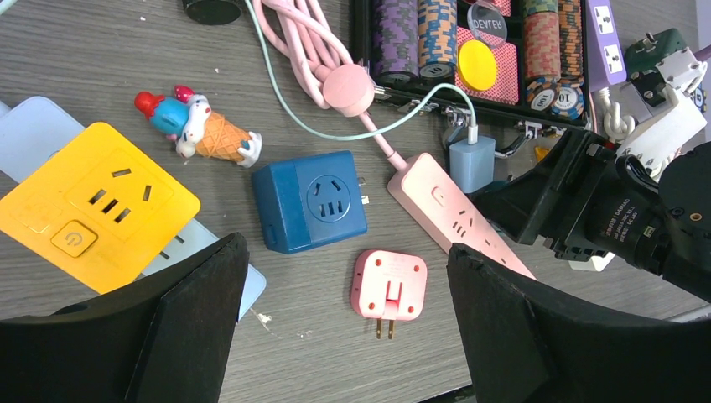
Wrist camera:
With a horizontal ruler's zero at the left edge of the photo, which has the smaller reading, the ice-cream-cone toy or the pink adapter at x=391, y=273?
the ice-cream-cone toy

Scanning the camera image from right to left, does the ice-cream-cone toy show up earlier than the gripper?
no

